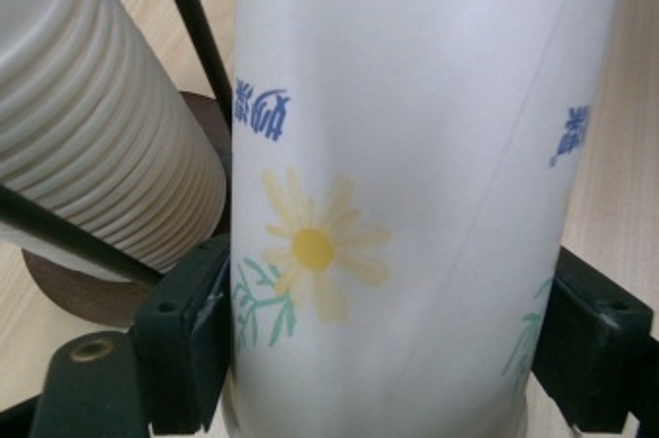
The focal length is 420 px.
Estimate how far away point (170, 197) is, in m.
0.134
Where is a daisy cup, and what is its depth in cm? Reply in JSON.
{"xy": [387, 222], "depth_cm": 4.7}
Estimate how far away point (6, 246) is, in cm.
18.2
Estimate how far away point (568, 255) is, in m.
0.078
